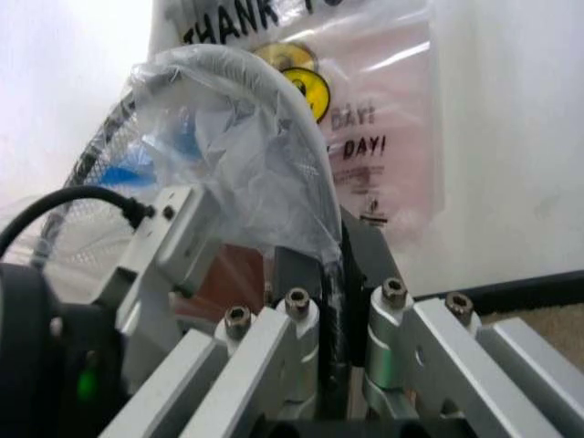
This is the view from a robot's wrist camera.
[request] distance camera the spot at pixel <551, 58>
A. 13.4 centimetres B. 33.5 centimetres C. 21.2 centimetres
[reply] B. 33.5 centimetres
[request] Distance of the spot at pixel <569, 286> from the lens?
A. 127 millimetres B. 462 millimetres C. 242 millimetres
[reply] B. 462 millimetres
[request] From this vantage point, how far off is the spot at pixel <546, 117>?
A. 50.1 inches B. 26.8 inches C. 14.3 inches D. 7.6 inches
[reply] C. 14.3 inches
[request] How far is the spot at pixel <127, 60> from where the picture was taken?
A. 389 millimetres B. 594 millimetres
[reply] A. 389 millimetres
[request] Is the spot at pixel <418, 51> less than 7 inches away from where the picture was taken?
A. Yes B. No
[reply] B. No
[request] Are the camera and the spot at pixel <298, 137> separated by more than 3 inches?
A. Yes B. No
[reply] A. Yes
